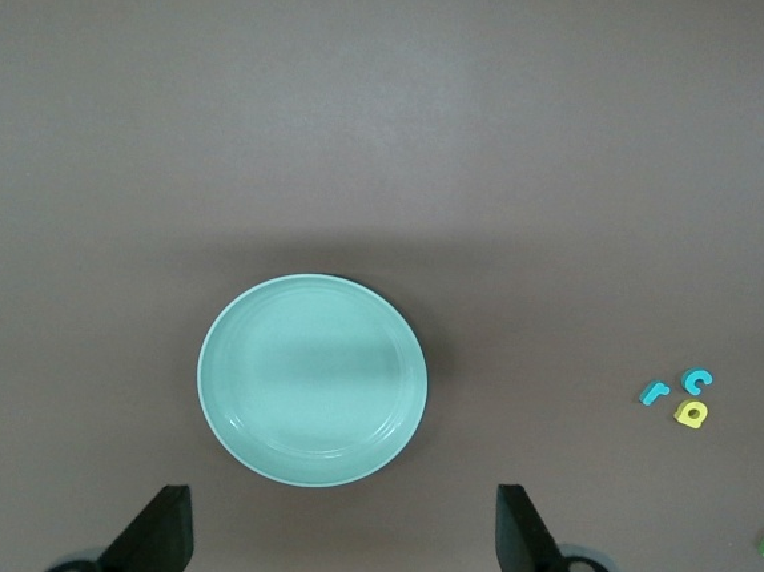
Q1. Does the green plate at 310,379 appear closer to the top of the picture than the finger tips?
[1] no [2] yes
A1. 2

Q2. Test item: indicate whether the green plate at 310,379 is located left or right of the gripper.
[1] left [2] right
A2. 1

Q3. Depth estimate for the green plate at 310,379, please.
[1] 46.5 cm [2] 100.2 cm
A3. 1

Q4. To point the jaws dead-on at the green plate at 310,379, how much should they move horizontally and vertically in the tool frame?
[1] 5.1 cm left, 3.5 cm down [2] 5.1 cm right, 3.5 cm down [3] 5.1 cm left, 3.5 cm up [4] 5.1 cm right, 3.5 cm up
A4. 1

